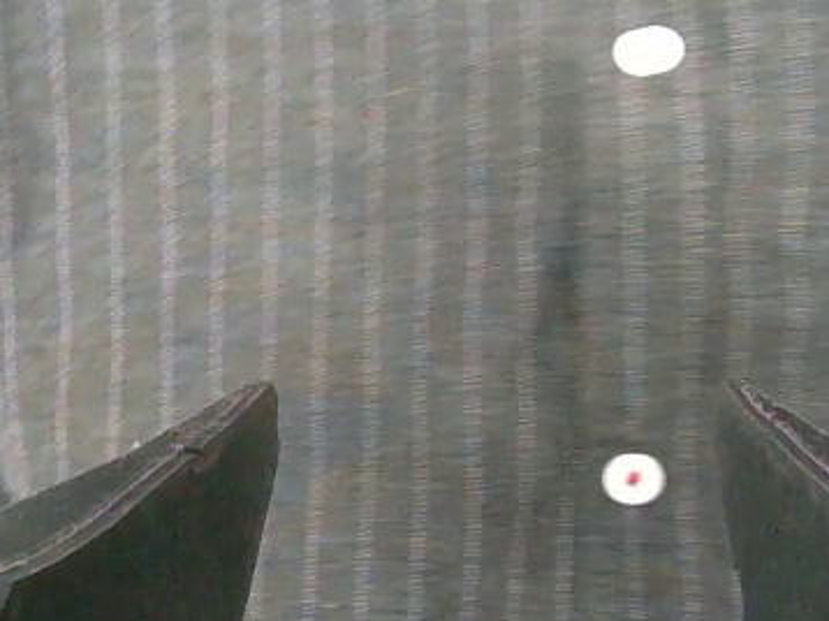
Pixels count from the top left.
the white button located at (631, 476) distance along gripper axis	1.7cm.
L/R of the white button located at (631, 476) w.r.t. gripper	Right.
